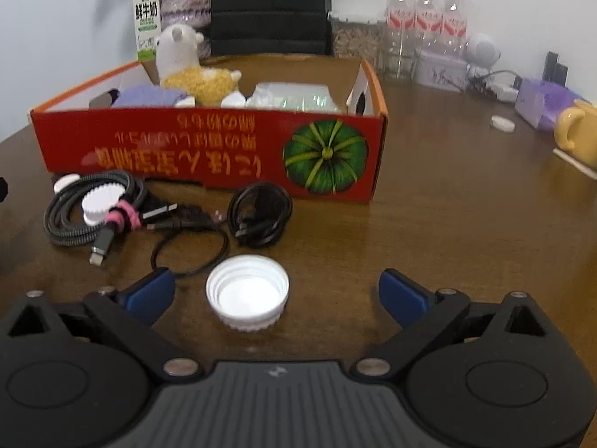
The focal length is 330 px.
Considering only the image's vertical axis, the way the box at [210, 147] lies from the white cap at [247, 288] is up.
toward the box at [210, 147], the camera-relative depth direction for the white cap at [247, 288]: farther
